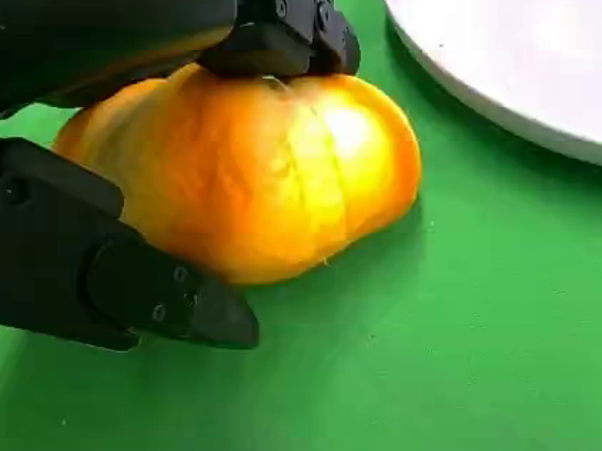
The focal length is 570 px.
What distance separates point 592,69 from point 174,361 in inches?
6.89

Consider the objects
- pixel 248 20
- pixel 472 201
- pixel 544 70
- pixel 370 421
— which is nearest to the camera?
pixel 248 20

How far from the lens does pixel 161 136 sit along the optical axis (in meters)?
0.124

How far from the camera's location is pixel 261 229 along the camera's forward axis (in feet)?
0.420

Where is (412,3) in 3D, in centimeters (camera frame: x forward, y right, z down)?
(21.8, 4.3, -8.7)

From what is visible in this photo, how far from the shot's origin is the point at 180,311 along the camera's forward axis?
0.360ft

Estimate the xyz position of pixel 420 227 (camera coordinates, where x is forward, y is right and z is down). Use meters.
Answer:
(0.172, 0.035, 0.000)

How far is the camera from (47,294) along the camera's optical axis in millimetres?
86

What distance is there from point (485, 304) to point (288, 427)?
6.2 centimetres

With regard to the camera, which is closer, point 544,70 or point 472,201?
point 472,201

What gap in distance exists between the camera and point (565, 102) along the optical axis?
7.77 inches

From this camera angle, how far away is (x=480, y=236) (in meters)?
0.170

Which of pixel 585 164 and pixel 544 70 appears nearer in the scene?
pixel 585 164

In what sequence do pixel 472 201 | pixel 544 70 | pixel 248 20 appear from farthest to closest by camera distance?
pixel 544 70 > pixel 472 201 > pixel 248 20

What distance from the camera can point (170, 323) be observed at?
0.354 ft

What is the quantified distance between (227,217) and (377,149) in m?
0.042

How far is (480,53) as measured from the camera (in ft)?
0.695

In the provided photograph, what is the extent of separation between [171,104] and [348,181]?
0.046 metres

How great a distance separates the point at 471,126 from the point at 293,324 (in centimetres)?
9.4

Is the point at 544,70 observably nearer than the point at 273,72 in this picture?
No

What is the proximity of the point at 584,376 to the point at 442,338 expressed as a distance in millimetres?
34

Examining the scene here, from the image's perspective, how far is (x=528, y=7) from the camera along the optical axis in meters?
0.226

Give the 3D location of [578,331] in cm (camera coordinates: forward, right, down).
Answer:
(15.3, 7.1, 2.7)
